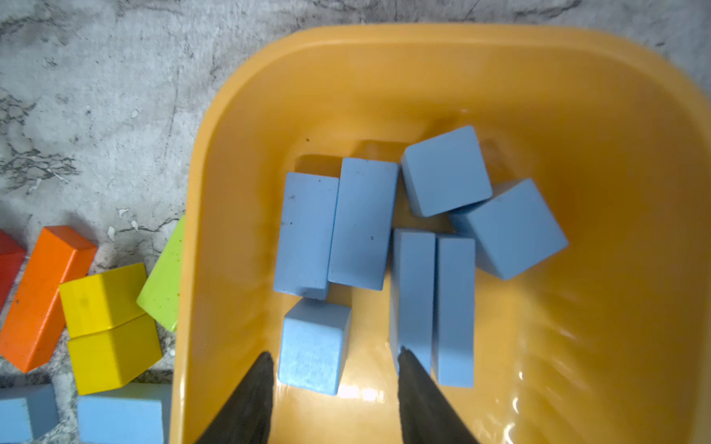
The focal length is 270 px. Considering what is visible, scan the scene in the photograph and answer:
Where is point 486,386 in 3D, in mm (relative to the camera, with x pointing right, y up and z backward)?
(69, -81, -150)

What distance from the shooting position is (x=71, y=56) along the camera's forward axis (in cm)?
16.8

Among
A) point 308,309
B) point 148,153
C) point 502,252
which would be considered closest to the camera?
point 502,252

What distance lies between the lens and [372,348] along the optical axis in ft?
0.504

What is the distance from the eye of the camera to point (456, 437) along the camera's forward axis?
0.063 metres

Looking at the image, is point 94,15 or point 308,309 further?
point 94,15

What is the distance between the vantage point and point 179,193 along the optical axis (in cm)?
16.4

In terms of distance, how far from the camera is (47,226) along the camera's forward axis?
0.517 ft

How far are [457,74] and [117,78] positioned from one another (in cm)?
21.0

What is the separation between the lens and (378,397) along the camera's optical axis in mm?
155

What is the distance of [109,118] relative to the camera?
0.167 m

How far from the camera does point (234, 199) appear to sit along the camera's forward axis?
111 mm

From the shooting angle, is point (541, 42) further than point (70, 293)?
No

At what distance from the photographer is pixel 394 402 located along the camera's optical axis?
0.154 meters

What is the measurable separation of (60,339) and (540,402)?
0.301 meters

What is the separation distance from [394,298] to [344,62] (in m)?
0.101

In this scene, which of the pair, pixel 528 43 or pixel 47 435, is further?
pixel 47 435

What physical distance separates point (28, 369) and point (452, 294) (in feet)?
0.890

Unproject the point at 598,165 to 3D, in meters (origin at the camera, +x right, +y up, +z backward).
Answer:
(0.094, 0.021, -0.112)

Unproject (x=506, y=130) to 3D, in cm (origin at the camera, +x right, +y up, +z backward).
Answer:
(7.4, 4.2, -13.7)

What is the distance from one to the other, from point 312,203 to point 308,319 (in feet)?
0.176

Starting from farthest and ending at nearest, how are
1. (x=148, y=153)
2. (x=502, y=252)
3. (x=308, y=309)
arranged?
(x=148, y=153) > (x=308, y=309) > (x=502, y=252)

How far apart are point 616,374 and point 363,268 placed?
101 mm
